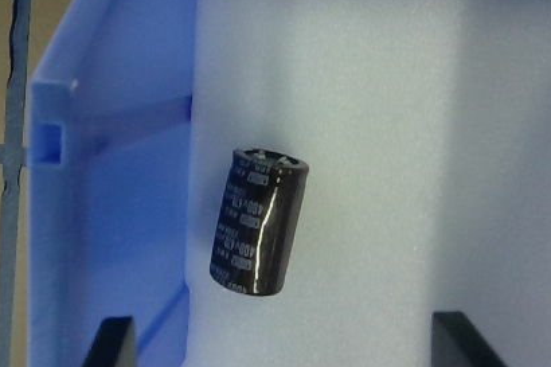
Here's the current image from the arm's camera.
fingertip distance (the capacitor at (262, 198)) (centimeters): 7.7
